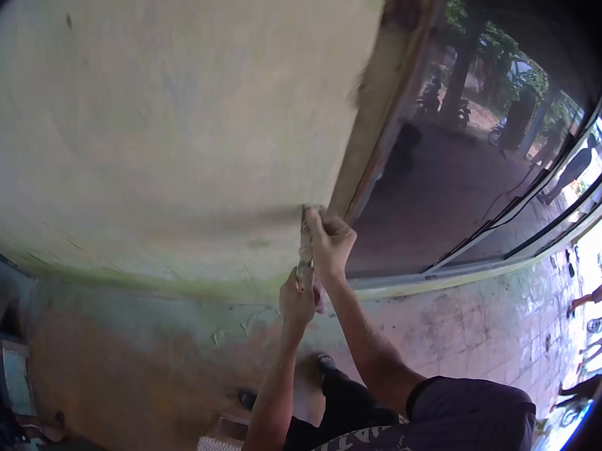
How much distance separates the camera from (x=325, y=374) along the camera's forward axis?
3.742 feet

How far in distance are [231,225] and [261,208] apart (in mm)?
90

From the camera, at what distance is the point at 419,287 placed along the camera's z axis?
122.2cm

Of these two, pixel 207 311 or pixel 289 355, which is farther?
pixel 207 311

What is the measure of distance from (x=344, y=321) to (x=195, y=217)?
1.095 feet

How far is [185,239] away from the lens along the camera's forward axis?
0.495 metres

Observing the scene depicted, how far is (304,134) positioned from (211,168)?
136mm

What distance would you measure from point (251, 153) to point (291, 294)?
267 mm

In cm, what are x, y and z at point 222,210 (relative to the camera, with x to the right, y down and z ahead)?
(-13.9, -2.7, 39.5)

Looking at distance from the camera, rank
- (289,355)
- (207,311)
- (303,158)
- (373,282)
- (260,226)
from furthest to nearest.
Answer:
(207,311), (373,282), (260,226), (289,355), (303,158)

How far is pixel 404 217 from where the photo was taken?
181.5 cm

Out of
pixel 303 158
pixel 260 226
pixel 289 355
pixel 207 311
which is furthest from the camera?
pixel 207 311

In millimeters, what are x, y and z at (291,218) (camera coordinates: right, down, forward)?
(-17, -12, 437)

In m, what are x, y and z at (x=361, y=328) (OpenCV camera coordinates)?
(0.107, 0.178, 0.362)

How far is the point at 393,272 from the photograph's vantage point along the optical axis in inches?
80.60

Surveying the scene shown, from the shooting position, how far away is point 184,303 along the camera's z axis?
1.219 meters

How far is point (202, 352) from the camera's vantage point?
113.8 cm

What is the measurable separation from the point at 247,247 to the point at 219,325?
3.156 ft

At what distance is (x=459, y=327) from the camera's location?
4.456ft

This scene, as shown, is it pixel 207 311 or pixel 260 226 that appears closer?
pixel 260 226

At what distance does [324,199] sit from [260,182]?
114mm

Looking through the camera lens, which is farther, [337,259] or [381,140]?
[337,259]

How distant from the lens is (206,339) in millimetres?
1186
